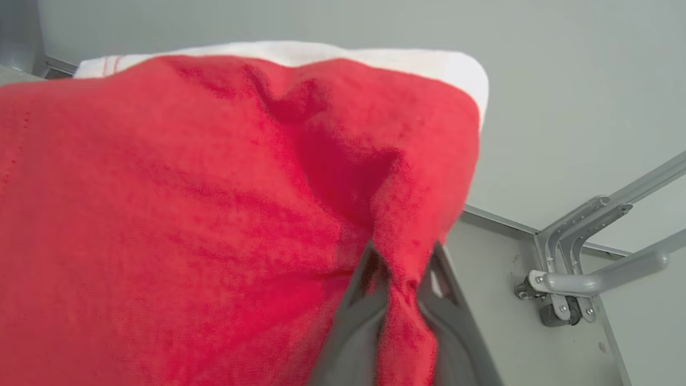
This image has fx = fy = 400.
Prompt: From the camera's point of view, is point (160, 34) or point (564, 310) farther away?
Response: Point (564, 310)

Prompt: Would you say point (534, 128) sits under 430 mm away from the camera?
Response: No

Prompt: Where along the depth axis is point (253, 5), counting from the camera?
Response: 520 mm

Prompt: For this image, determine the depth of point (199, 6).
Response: 529 mm

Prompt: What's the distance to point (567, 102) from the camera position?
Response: 570 mm

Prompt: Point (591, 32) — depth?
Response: 492 mm

